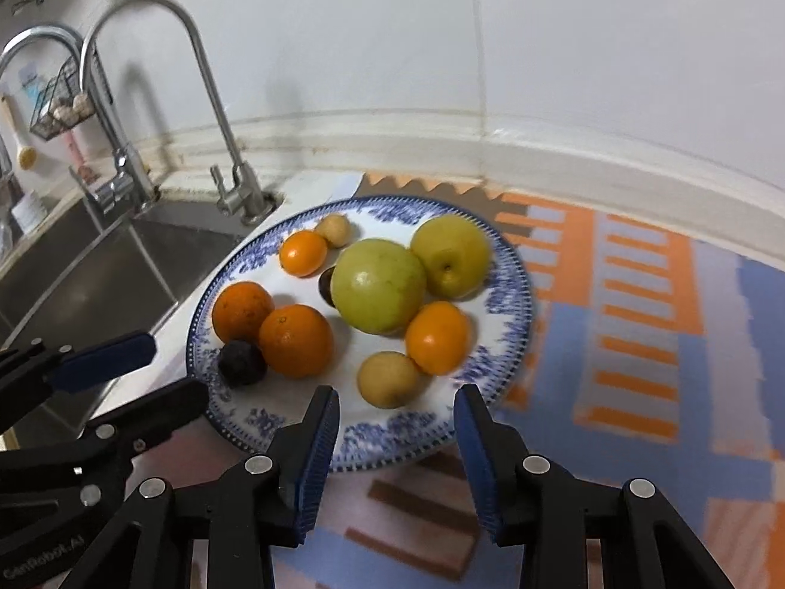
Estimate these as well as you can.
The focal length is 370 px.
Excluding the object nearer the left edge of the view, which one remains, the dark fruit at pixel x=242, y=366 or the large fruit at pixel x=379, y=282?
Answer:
the large fruit
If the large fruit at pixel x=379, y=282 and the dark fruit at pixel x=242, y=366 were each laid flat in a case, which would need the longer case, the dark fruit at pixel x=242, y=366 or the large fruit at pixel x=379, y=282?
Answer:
the large fruit
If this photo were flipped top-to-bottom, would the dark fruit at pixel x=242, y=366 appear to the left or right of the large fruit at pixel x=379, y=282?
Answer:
left
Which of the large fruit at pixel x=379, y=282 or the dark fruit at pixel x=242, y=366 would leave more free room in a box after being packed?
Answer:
the dark fruit
